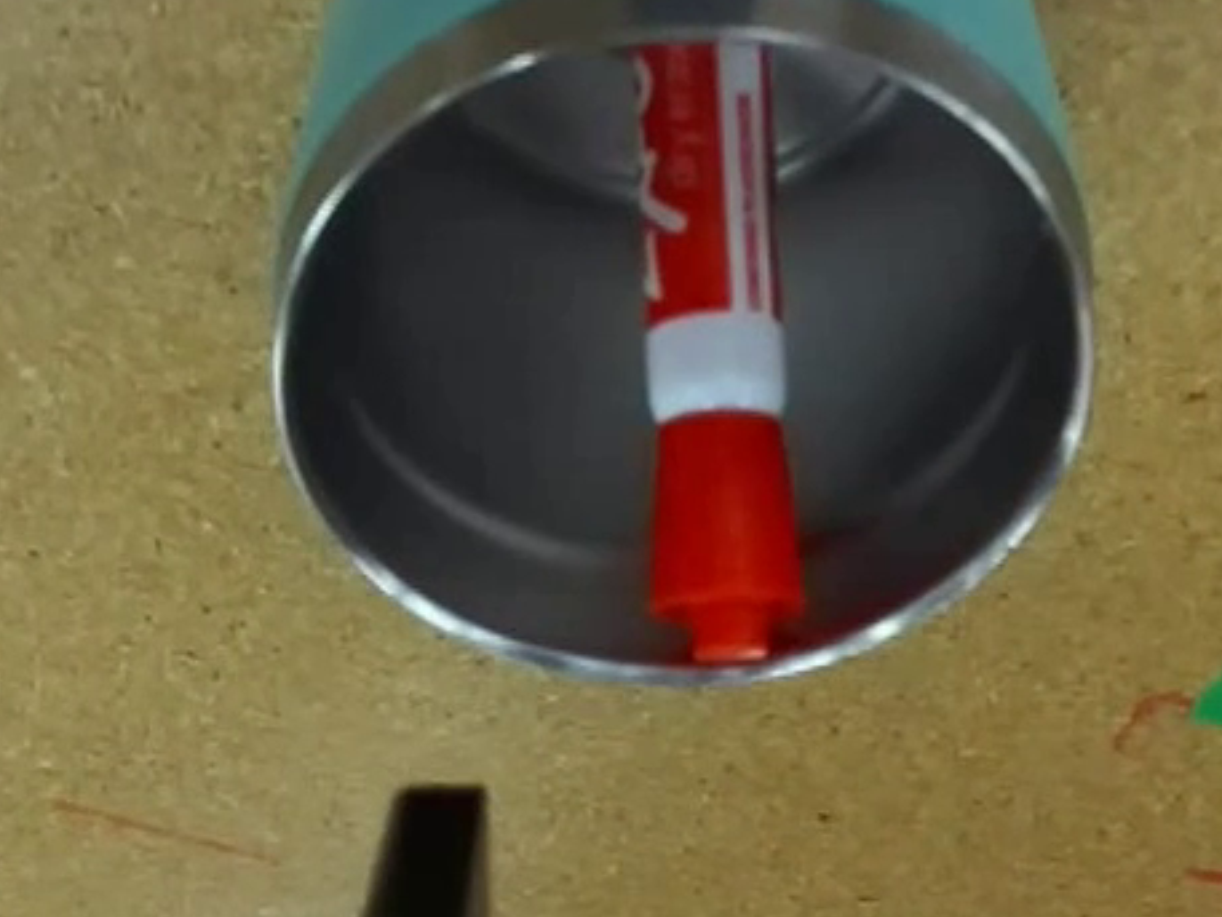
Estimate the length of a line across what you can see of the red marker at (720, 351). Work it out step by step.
True size: about 1.6 cm
Edge pixels: (649, 354), (782, 350)
Size in pixels = sqrt((782 - 649)^2 + (354 - 350)^2) = 133 px
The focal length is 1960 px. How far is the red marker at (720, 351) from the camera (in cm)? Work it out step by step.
Distance from the camera = focal length * true size / size in pixels = 1960 * 1.6 / 133 = 23.6 cm
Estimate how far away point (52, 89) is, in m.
0.31
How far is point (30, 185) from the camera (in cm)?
31.8
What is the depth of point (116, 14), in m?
0.30
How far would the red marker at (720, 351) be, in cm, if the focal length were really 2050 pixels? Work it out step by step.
Distance from the camera = focal length * true size / size in pixels = 2050 * 1.6 / 133 = 24.7 cm
